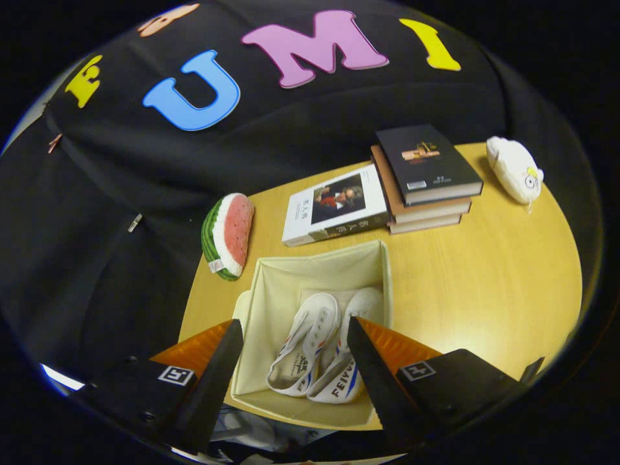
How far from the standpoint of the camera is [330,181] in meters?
0.549

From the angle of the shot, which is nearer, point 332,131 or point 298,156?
point 332,131

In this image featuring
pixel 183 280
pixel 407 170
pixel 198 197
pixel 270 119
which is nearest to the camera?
pixel 407 170

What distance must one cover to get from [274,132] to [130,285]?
97.8cm

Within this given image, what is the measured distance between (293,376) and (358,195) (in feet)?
1.501

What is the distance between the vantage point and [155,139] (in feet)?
1.835

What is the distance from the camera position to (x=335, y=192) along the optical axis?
51.5 centimetres

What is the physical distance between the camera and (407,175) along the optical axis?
1.215ft

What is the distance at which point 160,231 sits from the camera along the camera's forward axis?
0.892m

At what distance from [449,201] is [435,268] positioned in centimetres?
15.0

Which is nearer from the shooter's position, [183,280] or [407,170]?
[407,170]

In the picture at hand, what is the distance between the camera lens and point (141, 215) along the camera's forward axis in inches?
32.61

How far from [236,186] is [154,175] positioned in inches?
15.03

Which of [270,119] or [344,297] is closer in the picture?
[344,297]

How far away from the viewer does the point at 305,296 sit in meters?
0.420

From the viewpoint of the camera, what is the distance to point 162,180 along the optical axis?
0.716 metres

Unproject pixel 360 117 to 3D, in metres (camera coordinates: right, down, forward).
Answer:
(0.166, -0.421, 0.573)

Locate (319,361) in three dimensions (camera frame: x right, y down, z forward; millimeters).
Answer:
(22, 276, 326)

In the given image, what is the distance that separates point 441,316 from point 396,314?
8.8 centimetres

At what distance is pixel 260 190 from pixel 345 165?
13.96 inches

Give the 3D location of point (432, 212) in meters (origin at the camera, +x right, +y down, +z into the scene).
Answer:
(0.243, -0.047, 0.370)

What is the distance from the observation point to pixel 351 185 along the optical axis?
497mm

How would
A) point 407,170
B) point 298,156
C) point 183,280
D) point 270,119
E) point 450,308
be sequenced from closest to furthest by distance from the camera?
point 450,308 → point 407,170 → point 270,119 → point 298,156 → point 183,280
